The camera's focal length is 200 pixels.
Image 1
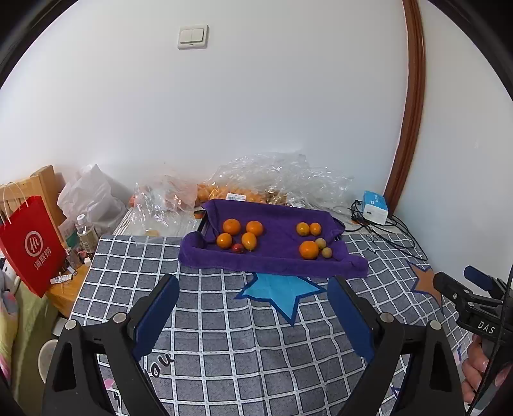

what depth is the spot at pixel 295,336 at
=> 26.6 centimeters
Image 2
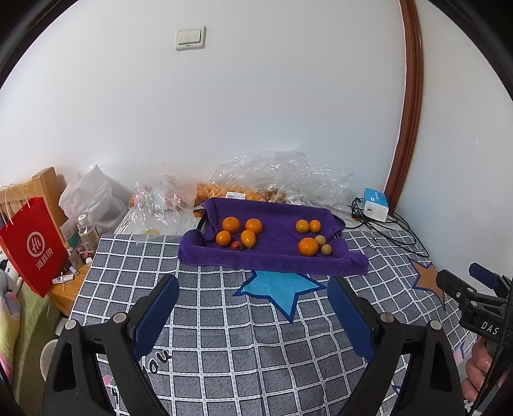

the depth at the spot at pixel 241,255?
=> 35.8 centimeters
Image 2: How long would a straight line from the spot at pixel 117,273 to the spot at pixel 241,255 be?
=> 25.6 centimeters
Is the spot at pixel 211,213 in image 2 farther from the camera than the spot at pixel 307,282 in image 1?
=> Yep
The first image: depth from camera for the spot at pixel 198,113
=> 51.1 centimeters
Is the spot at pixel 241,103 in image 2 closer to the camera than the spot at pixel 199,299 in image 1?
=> Nope
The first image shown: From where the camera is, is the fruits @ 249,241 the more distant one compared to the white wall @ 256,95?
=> Nope
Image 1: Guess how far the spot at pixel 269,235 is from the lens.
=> 46.7 centimeters
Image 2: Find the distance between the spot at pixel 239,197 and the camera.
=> 54.8 centimeters
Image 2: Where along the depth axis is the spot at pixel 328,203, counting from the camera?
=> 60.2 centimeters
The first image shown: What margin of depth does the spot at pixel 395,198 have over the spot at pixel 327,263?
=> 30.6 centimeters
